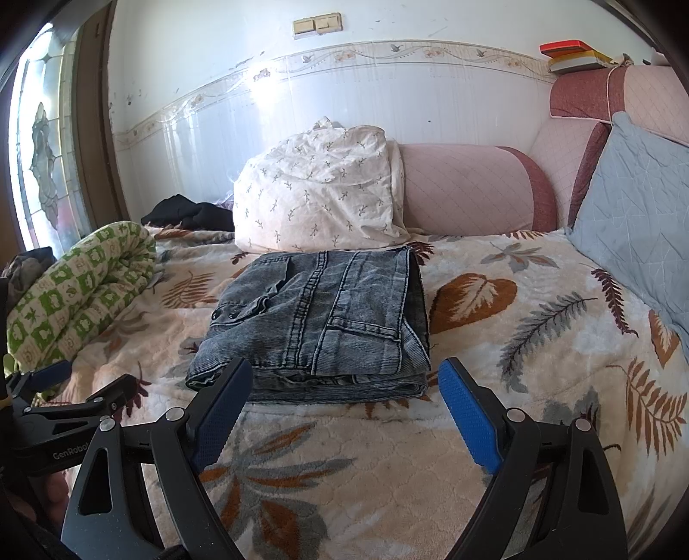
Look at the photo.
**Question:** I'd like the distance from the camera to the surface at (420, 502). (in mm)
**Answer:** 132 millimetres

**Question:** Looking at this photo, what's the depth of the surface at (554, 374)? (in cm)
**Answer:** 19.7 centimetres

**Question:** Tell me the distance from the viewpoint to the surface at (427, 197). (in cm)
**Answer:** 55.0 centimetres

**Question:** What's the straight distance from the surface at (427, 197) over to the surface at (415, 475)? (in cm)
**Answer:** 54.1 centimetres

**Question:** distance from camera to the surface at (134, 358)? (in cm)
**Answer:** 27.4 centimetres

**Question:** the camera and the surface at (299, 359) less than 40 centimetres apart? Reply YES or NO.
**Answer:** YES

